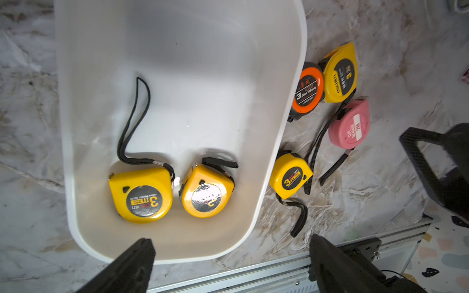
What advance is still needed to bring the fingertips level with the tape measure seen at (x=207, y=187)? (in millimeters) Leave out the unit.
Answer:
93
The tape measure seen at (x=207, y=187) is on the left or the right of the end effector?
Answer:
left
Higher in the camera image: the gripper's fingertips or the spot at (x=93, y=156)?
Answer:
the spot at (x=93, y=156)
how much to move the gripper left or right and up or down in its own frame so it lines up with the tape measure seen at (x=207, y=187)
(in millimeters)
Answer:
28 to the left; 33 down
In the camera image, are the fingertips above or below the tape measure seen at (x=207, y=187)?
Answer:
below
